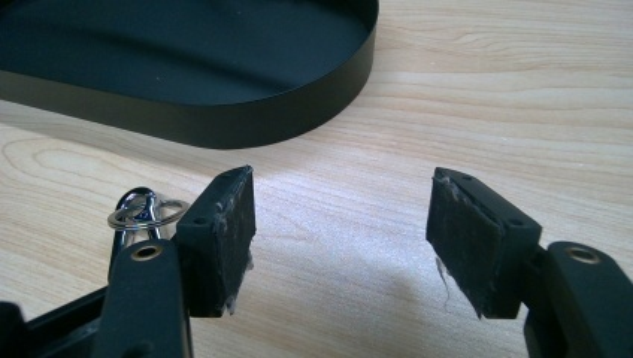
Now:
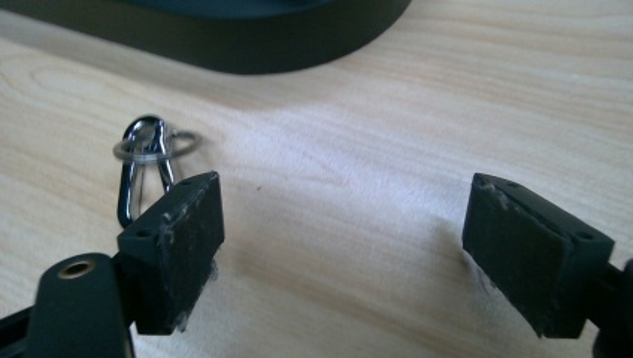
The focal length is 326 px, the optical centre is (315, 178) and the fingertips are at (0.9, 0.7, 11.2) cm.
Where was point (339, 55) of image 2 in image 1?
[308, 129]
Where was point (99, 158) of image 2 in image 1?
[92, 228]
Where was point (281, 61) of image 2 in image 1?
[258, 137]
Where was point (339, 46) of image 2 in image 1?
[307, 122]
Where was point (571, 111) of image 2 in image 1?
[502, 167]
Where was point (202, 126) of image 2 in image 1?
[188, 195]
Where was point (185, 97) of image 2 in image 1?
[173, 170]
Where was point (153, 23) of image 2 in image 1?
[148, 110]
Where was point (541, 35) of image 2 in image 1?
[473, 106]
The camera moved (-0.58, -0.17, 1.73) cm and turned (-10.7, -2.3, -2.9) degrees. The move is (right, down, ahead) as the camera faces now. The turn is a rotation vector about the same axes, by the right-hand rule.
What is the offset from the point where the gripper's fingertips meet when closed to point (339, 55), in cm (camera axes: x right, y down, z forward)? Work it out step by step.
In image 1: (308, 129)
Lens distortion: small
With the camera's turn undone = (308, 129) rotated by (10.7, 2.3, 2.9) degrees = (325, 64)
Shift in x = 325 − 339 = -14 px
Pixels from centre = 325 − 315 = 10 px
Depth = (focal length × move right − pixels from centre × move ahead) / shift = (326 × (-0.58) − 10 × 1.73) / (-14) = (-189.08 − 17.3) / (-14) = -206.38 / (-14) = 14.7 cm
Right of the camera = (x − centre x) × depth / focal length = (339 − 315) × 14.7 / 326 = 1.1 cm
Down from the camera = (y − centre y) × depth / focal length = (55 − 178) × 14.7 / 326 = -5.5 cm
Offset = (right, down, depth) − fingertips = (1.1, -5.5, 14.7) − (0.9, 0.7, 11.2) = (0.2, -6.2, 3.5) cm
Would closing now pinch that exact spot? no
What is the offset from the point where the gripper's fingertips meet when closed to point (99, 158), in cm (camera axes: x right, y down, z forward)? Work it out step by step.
In image 1: (92, 228)
Lens distortion: small
With the camera's turn undone = (92, 228) rotated by (10.7, 2.3, 2.9) degrees = (112, 156)
Shift in x = 112 − 99 = 13 px
Pixels from centre = 112 − 315 = -203 px
Depth = (focal length × move right − pixels from centre × move ahead) / shift = (326 × (-0.58) − (-203) × 1.73) / 13 = (-189.08 − (-351.19)) / 13 = 162.11 / 13 = 12.5 cm
Right of the camera = (x − centre x) × depth / focal length = (99 − 315) × 12.5 / 326 = -8.3 cm
Down from the camera = (y − centre y) × depth / focal length = (158 − 178) × 12.5 / 326 = -0.8 cm
Offset = (right, down, depth) − fingertips = (-8.3, -0.8, 12.5) − (0.9, 0.7, 11.2) = (-9.2, -1.5, 1.3) cm
Would closing now pinch that exact spot? no
